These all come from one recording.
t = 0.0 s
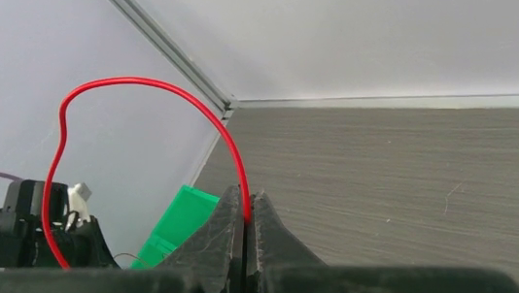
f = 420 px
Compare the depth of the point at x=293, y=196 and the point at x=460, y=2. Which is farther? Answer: The point at x=293, y=196 lies farther out.
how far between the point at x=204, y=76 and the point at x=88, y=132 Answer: Straight line: 31.1 cm.
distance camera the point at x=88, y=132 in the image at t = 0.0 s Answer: I'd estimate 85.5 cm.
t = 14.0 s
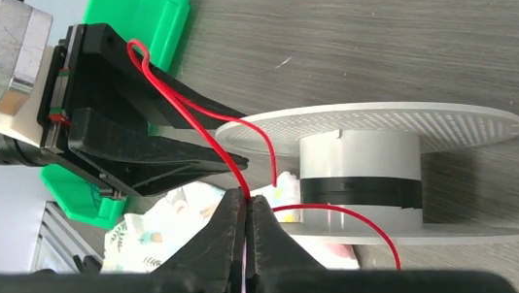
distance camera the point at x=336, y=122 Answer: It's about 22.9 cm away.
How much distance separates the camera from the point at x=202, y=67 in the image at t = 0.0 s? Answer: About 100.5 cm from the camera.
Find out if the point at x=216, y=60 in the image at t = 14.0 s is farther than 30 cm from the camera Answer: Yes
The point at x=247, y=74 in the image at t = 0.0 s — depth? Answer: 93.6 cm or so.
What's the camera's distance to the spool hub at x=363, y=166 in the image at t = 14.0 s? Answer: That's 24.0 cm.
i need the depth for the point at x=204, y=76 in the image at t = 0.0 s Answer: 102.9 cm.
